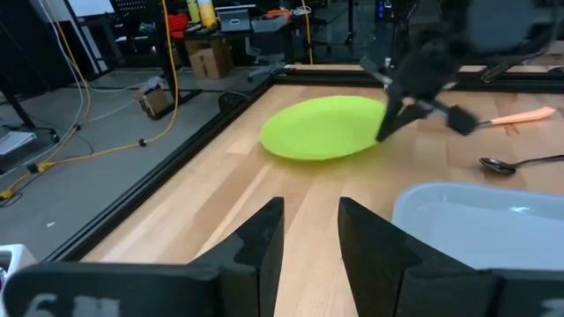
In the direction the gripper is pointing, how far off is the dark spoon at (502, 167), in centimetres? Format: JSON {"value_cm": 28.6}
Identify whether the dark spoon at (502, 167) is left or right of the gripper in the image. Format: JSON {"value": "right"}
